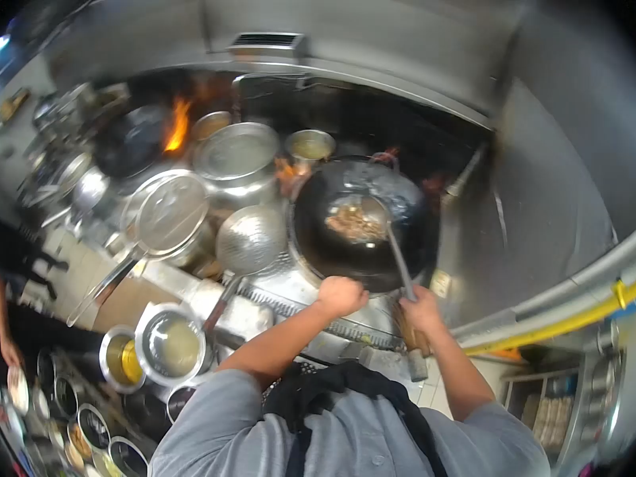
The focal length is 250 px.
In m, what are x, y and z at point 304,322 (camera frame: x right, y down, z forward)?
(-0.024, 0.154, 0.434)

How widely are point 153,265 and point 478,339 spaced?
0.979m

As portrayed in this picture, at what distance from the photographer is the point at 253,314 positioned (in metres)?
0.572

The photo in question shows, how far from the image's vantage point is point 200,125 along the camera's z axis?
0.896 meters

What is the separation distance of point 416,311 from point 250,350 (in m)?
0.328

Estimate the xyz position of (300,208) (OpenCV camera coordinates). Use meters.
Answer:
(-0.051, -0.086, 0.704)

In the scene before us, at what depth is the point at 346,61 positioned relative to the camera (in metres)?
0.726

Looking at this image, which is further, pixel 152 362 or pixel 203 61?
pixel 203 61

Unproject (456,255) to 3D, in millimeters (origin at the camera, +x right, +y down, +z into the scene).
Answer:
(456, 52, 715)

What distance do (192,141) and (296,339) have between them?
0.915m

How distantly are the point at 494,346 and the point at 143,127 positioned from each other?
150.7 cm

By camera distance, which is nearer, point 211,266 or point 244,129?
point 211,266

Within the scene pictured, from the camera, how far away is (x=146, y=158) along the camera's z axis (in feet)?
2.680

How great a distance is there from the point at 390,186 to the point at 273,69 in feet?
1.902

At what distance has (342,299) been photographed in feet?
1.612

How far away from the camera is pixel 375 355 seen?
1.950 ft

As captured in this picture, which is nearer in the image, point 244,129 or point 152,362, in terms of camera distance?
point 152,362

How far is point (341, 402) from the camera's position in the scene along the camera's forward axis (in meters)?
0.294

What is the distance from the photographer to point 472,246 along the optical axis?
2.022 ft

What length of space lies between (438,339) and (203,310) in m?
0.608

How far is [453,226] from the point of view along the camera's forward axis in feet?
2.543
